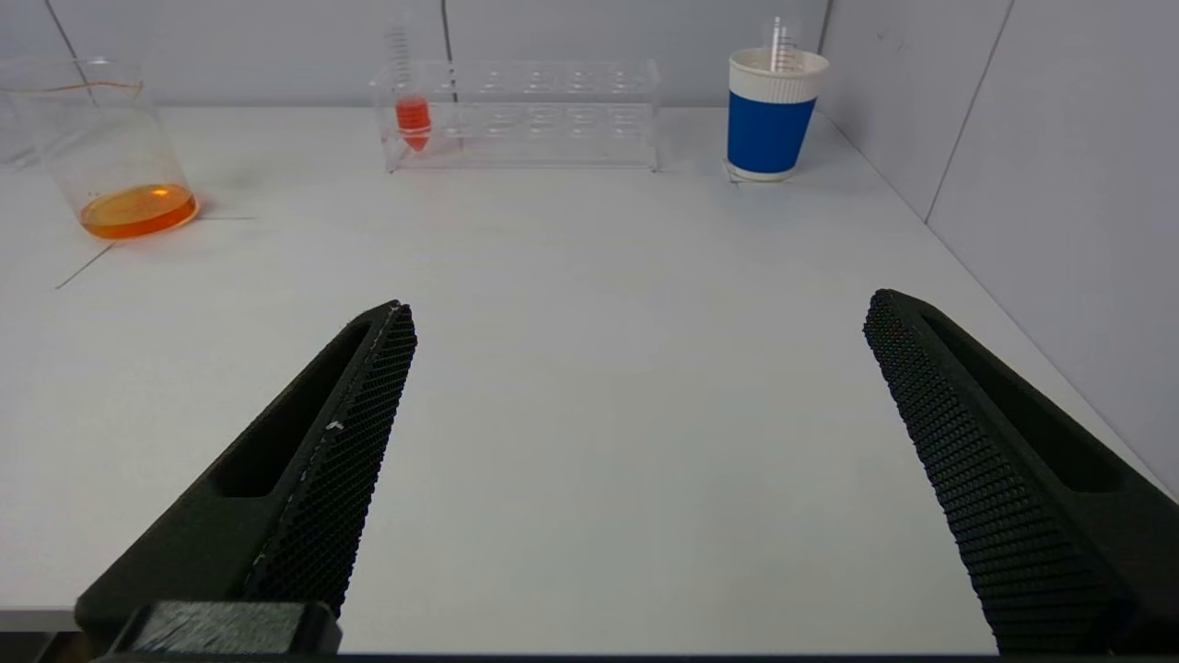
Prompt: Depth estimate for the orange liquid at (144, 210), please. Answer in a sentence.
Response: The camera is separated from the orange liquid at (144, 210) by 42.1cm.

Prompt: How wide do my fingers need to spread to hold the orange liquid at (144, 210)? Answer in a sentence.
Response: A gripper closing on the orange liquid at (144, 210) needs an opening of about 3.3cm.

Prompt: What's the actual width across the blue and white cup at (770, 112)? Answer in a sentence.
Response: The real width of the blue and white cup at (770, 112) is roughly 6.2cm.

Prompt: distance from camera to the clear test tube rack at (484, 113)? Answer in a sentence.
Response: Along the camera's viewing axis, the clear test tube rack at (484, 113) is 54.0cm out.

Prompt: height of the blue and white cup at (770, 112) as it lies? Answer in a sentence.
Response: As it sits, the blue and white cup at (770, 112) is 8.9cm tall.

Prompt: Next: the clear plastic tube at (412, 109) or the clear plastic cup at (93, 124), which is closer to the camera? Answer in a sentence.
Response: Between the clear plastic tube at (412, 109) and the clear plastic cup at (93, 124), the one that comes first in depth is the clear plastic cup.

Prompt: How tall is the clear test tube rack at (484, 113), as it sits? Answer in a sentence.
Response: In this pose, the height of the clear test tube rack at (484, 113) is 4.0cm.

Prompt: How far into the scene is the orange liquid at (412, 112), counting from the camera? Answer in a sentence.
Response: The distance between the lens and the orange liquid at (412, 112) is 50.4cm.

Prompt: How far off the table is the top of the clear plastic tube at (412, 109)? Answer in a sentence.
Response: The top of the clear plastic tube at (412, 109) is 8.1cm above the table.

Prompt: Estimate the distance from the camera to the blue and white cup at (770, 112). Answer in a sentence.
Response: The blue and white cup at (770, 112) sits 45.9cm from the camera.

